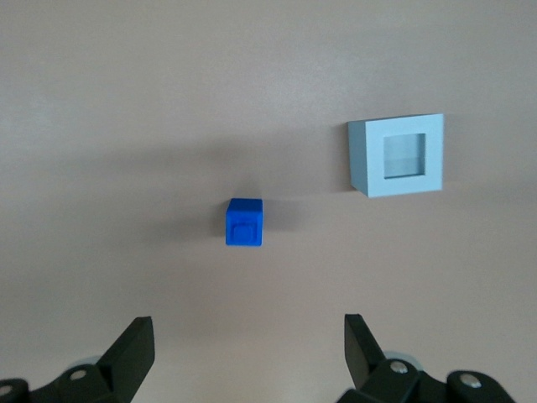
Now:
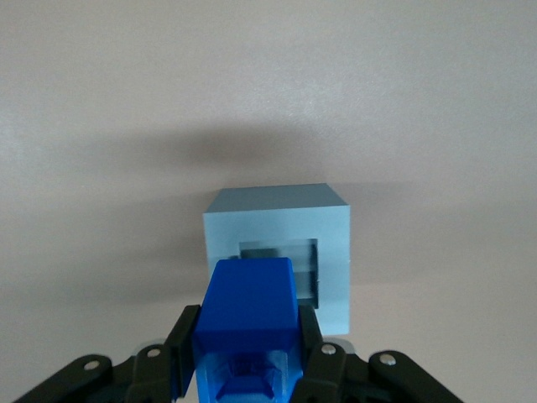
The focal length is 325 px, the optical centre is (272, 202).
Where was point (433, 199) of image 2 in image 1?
[484, 128]
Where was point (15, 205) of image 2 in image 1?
[222, 127]
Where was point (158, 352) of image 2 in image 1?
on the gripper
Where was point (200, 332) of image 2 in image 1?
on the gripper
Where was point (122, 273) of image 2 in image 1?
[285, 174]
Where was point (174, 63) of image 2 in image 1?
[333, 38]
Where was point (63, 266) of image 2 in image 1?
[247, 169]
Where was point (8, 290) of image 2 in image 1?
[210, 185]
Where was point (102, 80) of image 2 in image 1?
[288, 47]
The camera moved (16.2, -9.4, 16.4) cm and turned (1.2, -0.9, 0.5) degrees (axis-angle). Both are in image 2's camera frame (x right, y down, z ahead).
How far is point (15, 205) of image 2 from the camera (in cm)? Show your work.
Same point in image 1: (222, 127)
Lens distortion: small
With the camera's turn undone = (222, 127) rotated by (-1.2, 0.9, -0.5) degrees = (227, 135)
Disparity in x = 227 − 15 = 212 px
Pixels from centre = 227 − 272 = -45 px
Depth = (focal length × move right − pixels from centre × move ahead) / disparity = (325 × 16.2 − (-45) × 16.4) / 212 = (5265 − (-738)) / 212 = 6003 / 212 = 28.3 cm
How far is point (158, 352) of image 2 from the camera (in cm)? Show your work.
Same point in image 1: it moves with the camera, so can't triangulate
Depth ≈ 10.7 cm
